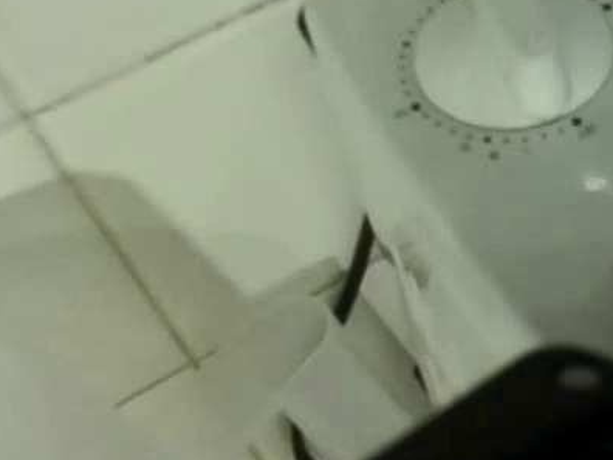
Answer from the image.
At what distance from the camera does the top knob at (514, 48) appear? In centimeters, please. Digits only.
21.3

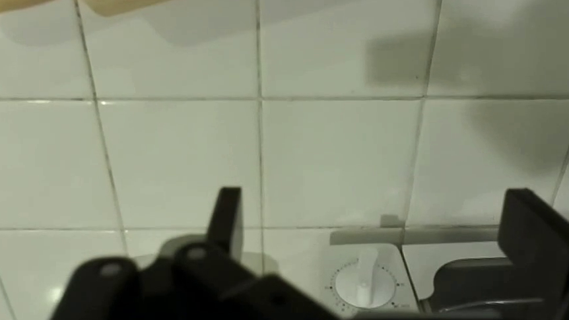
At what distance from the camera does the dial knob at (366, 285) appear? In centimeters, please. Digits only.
31.0

